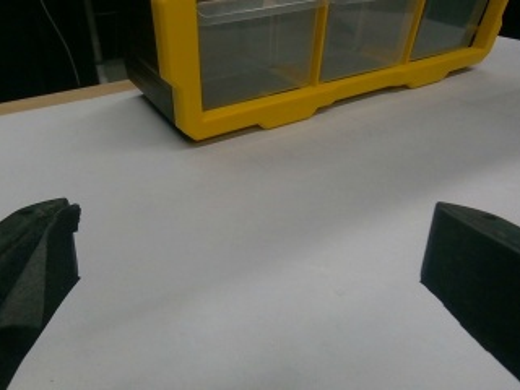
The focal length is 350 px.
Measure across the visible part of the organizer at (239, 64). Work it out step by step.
True span ≈ 36.8 cm
Edges: (127, 69), (459, 69)
Span in pixels = 459 - 127 = 332 px
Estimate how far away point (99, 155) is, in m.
0.29
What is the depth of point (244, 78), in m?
0.29
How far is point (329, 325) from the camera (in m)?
0.16
